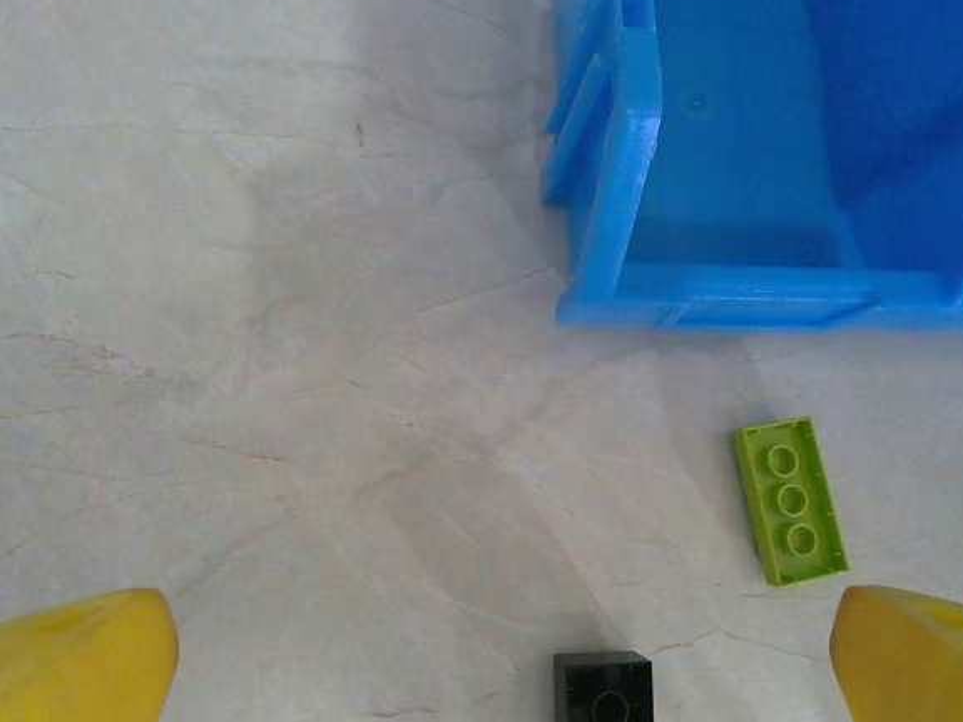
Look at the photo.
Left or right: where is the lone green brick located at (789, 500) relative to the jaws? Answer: right
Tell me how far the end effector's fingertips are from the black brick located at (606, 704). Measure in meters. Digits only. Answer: 0.162
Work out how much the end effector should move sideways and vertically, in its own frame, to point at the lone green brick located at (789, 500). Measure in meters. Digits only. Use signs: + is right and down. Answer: 0.119, 0.090
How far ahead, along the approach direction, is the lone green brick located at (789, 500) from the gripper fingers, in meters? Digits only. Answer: 0.149
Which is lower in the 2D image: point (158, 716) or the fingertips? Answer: point (158, 716)
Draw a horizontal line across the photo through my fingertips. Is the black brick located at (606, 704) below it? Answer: yes
